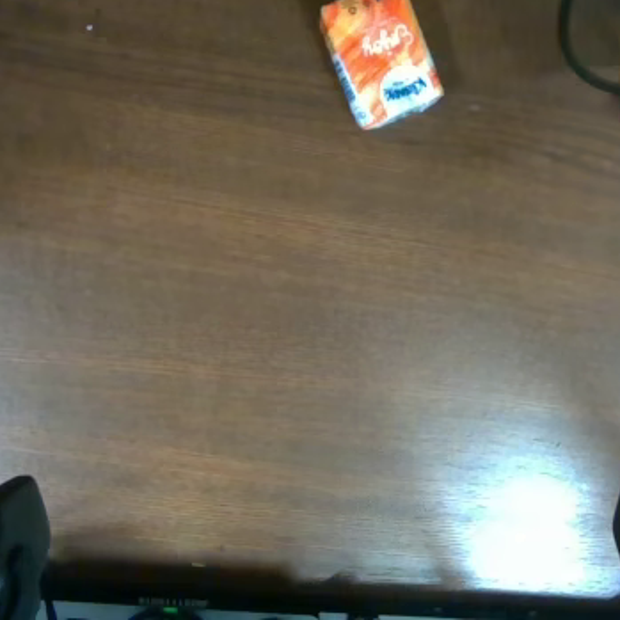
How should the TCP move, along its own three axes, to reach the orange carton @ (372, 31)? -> 2.2 centimeters right; 6.6 centimeters up; 30.5 centimeters forward
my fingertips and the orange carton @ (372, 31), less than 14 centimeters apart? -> no
